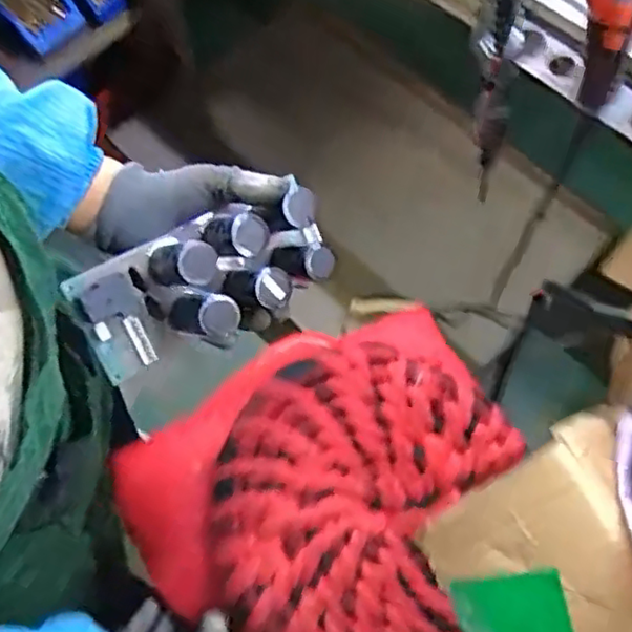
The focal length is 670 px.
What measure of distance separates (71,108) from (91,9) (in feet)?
2.660

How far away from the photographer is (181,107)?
4.798 ft

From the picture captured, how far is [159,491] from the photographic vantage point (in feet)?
2.115

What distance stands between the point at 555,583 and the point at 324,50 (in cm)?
118.8

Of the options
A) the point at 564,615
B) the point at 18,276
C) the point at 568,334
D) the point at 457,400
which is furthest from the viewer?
the point at 568,334

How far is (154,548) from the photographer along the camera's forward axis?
2.064ft

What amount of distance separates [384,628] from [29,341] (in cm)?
41.8

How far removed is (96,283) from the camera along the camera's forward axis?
43.5 cm

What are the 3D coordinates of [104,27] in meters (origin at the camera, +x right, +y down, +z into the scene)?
(-0.356, -0.485, 1.133)

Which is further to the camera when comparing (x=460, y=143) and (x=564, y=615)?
(x=460, y=143)

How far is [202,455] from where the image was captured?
65.3 cm

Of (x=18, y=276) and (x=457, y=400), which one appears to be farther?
(x=457, y=400)

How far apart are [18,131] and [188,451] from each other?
0.348 m

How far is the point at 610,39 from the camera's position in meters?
0.555

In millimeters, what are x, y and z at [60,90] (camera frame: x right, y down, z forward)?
(-168, -148, 442)

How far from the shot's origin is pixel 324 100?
4.553ft

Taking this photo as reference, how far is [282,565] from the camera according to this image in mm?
592

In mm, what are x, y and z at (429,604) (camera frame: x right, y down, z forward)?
(99, 250, 584)

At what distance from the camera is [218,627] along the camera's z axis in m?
0.582

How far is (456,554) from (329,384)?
0.237 meters

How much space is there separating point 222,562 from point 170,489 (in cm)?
9.1

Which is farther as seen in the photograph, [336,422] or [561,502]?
[336,422]

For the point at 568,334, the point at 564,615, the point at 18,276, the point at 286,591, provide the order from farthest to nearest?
1. the point at 568,334
2. the point at 286,591
3. the point at 564,615
4. the point at 18,276
